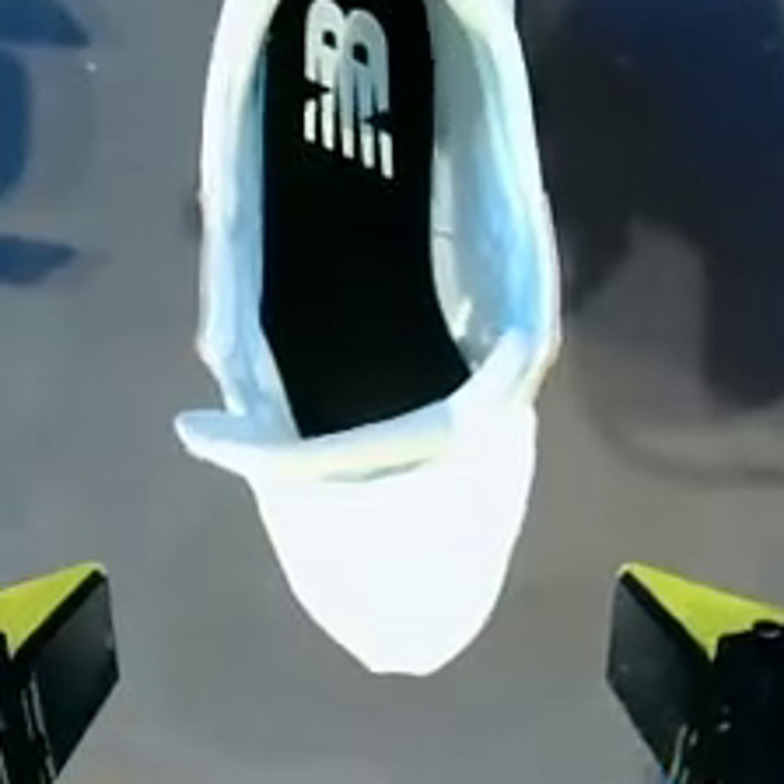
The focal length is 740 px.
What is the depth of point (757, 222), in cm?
26.4
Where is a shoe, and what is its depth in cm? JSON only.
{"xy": [376, 211], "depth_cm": 24.1}
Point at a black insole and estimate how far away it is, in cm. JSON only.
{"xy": [365, 351], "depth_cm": 25.2}
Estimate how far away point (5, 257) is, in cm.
30.1
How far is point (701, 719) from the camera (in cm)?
6.5
